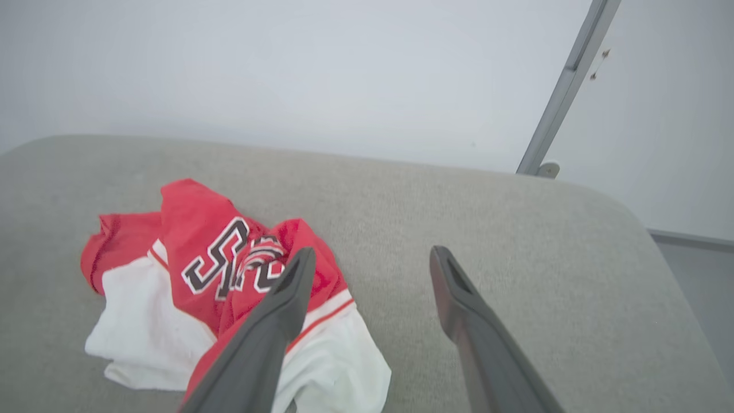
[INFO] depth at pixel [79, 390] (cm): 22.6
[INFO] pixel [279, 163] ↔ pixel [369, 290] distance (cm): 25.3
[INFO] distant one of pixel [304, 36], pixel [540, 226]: pixel [304, 36]
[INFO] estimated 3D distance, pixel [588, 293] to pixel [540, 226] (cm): 9.1
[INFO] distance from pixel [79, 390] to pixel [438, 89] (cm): 58.9
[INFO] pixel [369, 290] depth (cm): 28.0
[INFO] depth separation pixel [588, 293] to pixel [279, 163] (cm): 15.0
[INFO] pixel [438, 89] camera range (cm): 50.5
